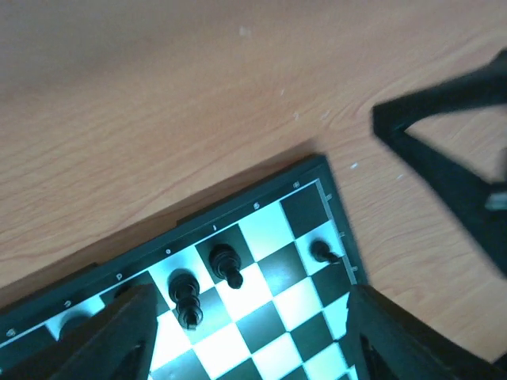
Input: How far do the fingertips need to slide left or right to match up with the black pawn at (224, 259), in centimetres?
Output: left 1.8 cm
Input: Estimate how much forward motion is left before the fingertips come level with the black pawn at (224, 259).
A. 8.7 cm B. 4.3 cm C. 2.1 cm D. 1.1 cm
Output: A
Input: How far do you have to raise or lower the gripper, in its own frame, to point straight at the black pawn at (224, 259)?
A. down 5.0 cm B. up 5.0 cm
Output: A
